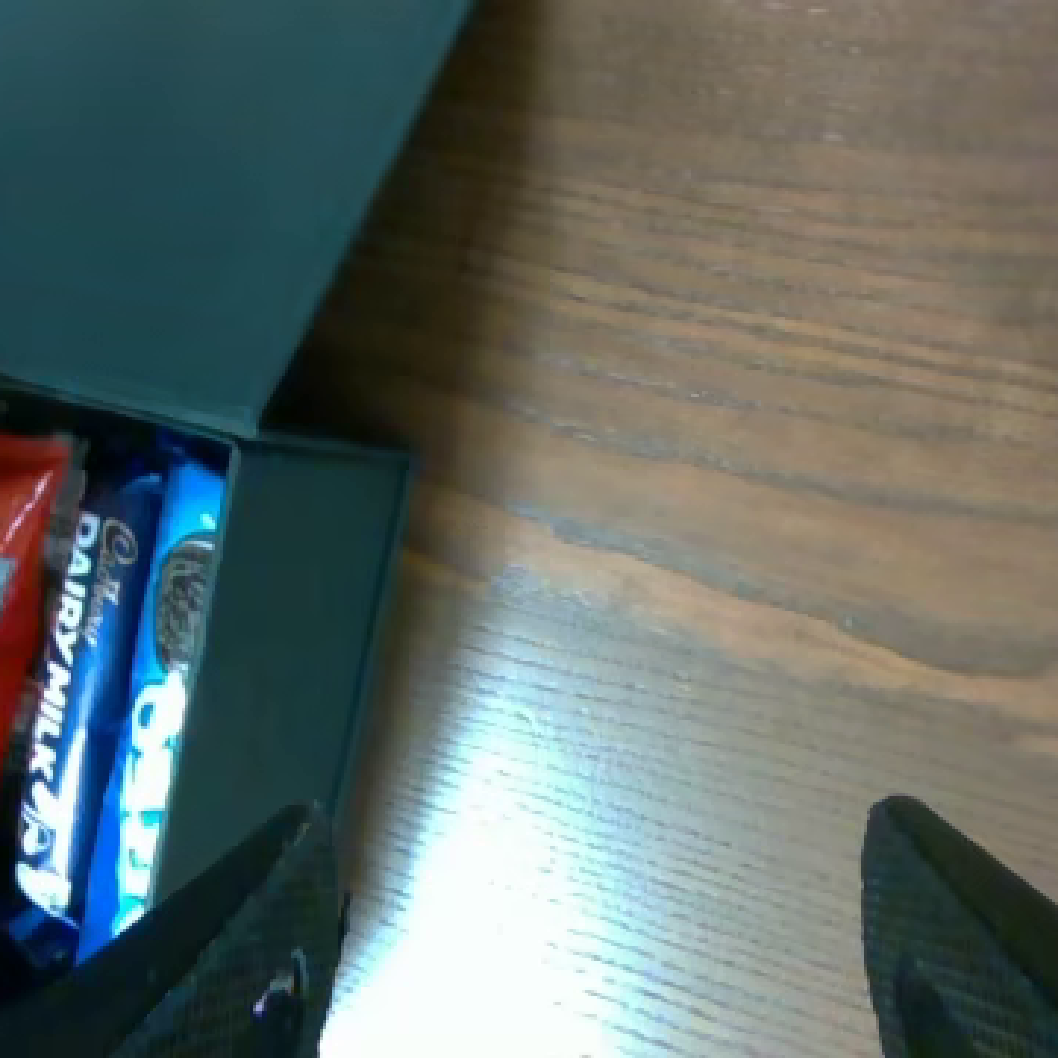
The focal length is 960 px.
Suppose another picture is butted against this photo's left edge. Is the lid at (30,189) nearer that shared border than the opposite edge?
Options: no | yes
yes
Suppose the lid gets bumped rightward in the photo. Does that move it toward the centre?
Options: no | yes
yes
